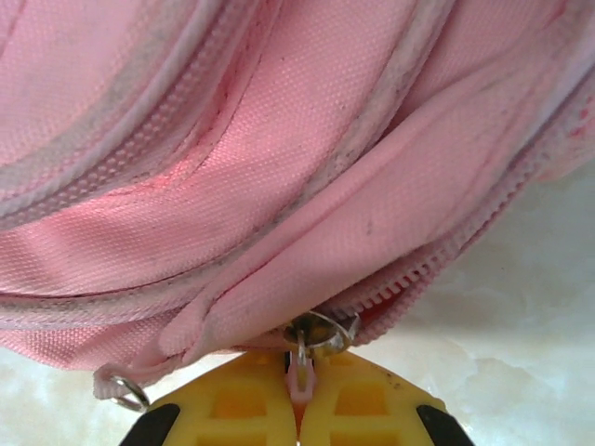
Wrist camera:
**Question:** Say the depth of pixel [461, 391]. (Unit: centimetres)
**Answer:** 13.1 centimetres.

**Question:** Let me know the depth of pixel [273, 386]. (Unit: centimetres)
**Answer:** 7.0 centimetres.

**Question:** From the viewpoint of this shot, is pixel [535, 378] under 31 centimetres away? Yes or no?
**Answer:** Yes.

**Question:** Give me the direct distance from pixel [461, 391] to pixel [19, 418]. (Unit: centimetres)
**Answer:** 18.3 centimetres.

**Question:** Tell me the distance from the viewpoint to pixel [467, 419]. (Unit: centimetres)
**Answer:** 13.1 centimetres.

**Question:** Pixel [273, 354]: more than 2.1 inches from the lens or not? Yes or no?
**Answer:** Yes.

